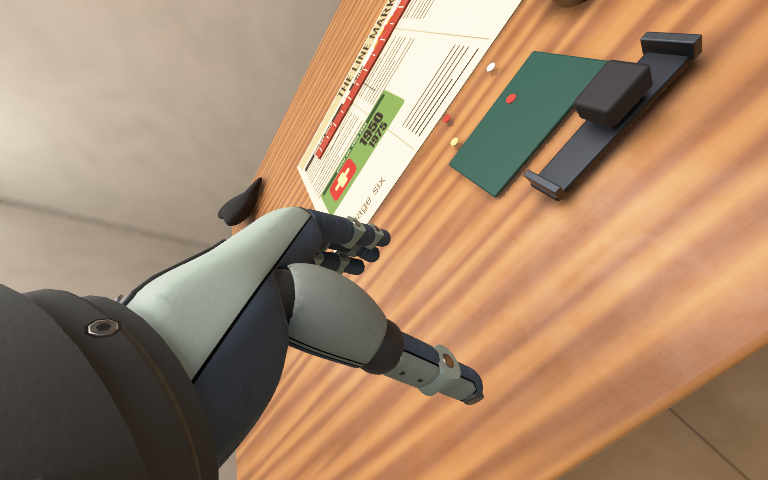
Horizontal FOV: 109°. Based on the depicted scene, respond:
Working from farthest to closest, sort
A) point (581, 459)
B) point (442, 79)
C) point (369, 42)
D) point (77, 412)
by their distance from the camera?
1. point (369, 42)
2. point (442, 79)
3. point (581, 459)
4. point (77, 412)

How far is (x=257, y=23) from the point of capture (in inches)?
81.32

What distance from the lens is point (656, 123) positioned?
31.6 centimetres

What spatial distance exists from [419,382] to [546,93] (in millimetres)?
472

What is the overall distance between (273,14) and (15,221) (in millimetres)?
2427

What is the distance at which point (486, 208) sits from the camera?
1.468 feet

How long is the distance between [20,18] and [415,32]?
2525 mm

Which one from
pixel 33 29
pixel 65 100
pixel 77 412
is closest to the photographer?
pixel 77 412

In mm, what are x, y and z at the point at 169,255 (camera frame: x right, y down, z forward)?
(-1995, 144, 2569)

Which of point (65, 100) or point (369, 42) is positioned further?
point (65, 100)

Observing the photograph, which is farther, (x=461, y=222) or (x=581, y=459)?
(x=461, y=222)

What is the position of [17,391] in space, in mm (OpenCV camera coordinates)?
(-40, 16, 30)

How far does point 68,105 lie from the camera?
1925mm

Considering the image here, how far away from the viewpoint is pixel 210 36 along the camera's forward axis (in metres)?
2.006

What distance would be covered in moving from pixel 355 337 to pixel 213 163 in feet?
9.692

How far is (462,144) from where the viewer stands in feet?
1.714

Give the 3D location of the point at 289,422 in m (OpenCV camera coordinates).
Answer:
(-0.238, 0.459, 0.694)

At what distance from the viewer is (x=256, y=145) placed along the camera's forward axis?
2.555 meters

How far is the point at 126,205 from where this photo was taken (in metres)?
2.422

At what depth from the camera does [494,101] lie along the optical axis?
494mm

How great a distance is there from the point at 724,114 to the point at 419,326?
44.4cm

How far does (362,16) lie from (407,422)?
1.340 metres

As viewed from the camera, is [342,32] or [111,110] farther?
[111,110]
